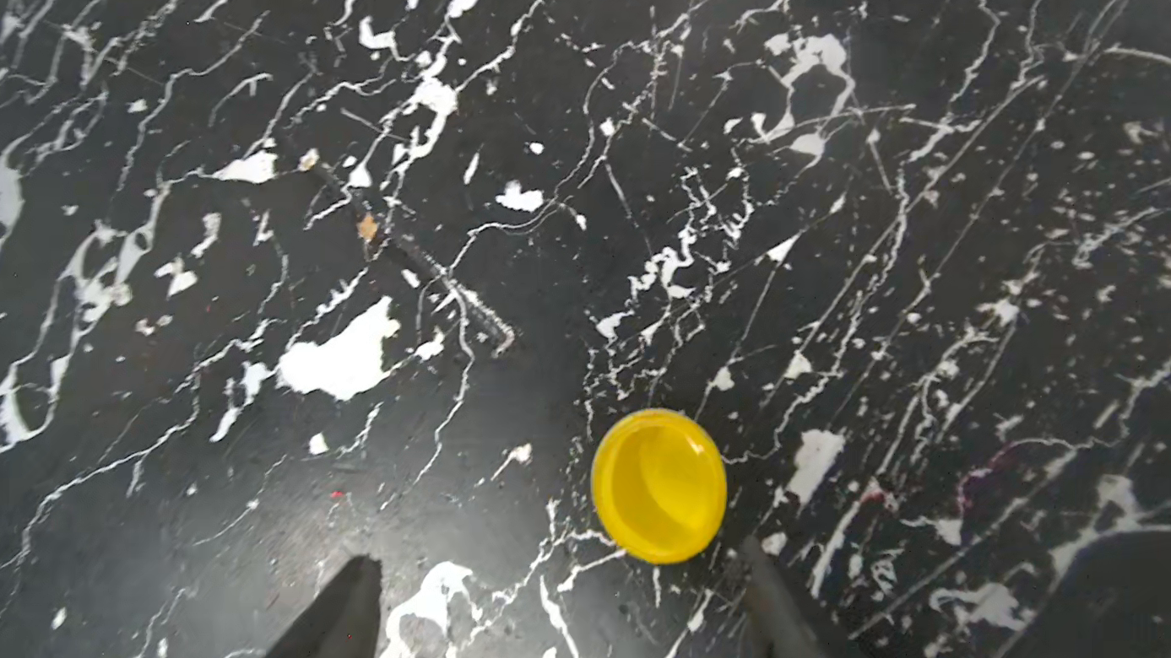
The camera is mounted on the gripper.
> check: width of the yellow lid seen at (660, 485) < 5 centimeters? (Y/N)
Y.
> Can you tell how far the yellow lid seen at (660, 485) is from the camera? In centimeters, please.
Approximately 13.1 centimeters.
